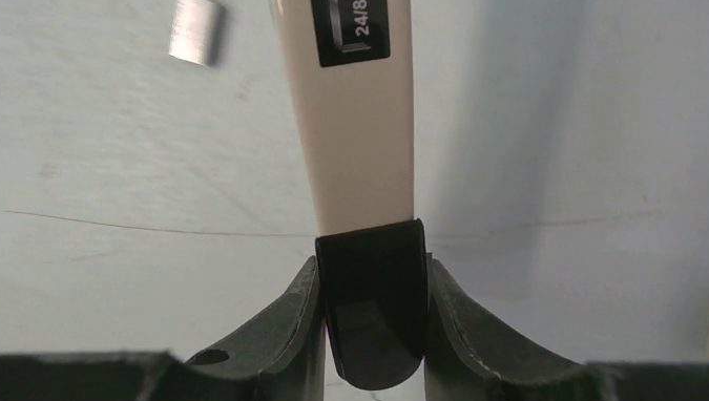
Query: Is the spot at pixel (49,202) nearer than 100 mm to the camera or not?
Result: no
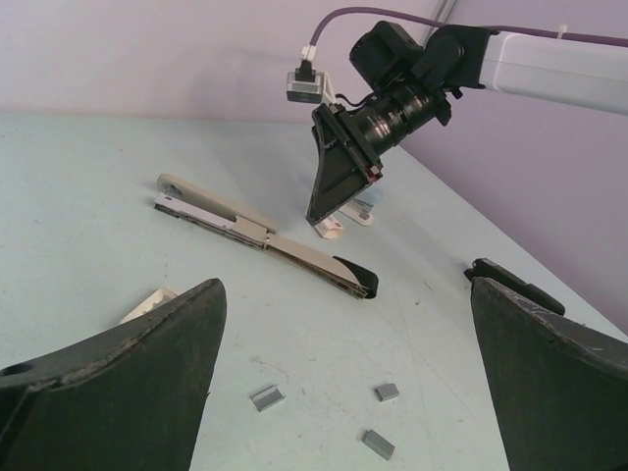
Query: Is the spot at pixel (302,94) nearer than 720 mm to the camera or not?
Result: yes
